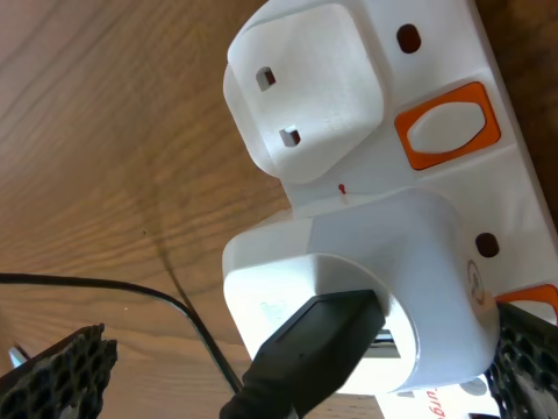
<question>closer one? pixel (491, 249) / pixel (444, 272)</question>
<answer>Pixel (444, 272)</answer>
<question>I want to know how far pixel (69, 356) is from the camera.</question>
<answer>8.3 cm</answer>
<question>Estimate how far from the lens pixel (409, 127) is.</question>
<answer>9.5 cm</answer>
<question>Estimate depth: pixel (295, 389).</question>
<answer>5.7 cm</answer>
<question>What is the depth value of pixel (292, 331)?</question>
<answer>7.2 cm</answer>
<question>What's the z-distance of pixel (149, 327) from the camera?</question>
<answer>26.9 cm</answer>
